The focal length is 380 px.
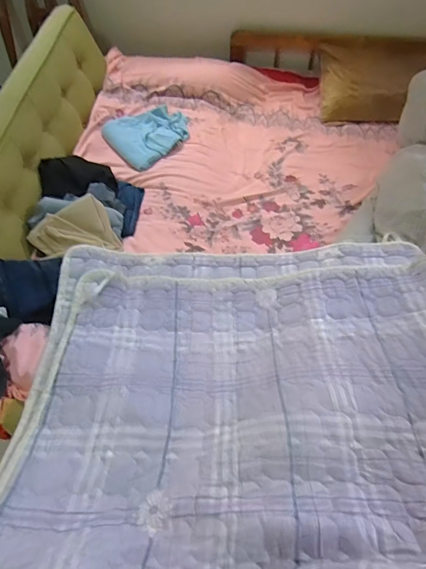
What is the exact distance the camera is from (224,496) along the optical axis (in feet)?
2.458

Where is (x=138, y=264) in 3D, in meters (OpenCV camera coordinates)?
(-0.233, -0.062, 1.187)

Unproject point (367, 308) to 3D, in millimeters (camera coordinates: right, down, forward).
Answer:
(432, 67, 1058)

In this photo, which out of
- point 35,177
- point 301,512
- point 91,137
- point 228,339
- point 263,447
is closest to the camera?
point 301,512

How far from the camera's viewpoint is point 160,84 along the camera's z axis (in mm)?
1590

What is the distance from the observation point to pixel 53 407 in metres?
0.857

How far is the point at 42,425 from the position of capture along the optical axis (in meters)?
0.827

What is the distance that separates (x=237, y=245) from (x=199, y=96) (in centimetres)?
73.8

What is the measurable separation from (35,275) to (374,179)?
3.903ft

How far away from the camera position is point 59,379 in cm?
90.1

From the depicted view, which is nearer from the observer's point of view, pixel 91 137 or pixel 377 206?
pixel 377 206

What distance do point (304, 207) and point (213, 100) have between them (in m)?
0.634

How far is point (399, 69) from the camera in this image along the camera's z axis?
1534 millimetres

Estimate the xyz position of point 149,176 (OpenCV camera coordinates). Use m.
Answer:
(-0.236, -0.401, 1.419)

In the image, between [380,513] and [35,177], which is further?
[35,177]

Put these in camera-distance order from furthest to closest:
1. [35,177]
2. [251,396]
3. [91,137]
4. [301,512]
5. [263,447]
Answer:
1. [91,137]
2. [35,177]
3. [251,396]
4. [263,447]
5. [301,512]

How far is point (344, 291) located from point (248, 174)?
0.603 m

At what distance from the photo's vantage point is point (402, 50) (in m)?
1.533

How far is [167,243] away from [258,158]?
530mm

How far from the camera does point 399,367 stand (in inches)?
35.93

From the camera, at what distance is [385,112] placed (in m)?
1.535

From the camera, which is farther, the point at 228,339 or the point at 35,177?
the point at 35,177

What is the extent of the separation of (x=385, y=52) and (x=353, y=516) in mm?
1641
